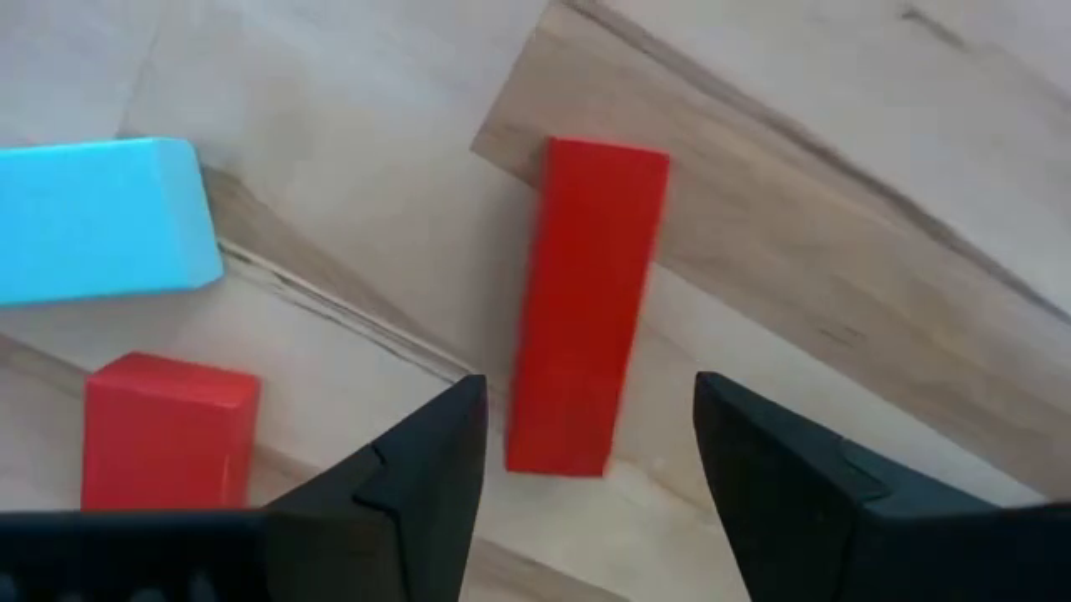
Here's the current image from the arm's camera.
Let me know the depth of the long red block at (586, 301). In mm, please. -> Roughly 118 millimeters.
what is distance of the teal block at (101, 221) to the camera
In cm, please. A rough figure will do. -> Roughly 10 centimeters.
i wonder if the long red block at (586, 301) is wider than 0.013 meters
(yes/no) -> Yes.
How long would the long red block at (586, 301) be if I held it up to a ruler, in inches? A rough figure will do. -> Roughly 3 inches.
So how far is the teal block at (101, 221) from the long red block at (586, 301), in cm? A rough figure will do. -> Roughly 10 centimeters.
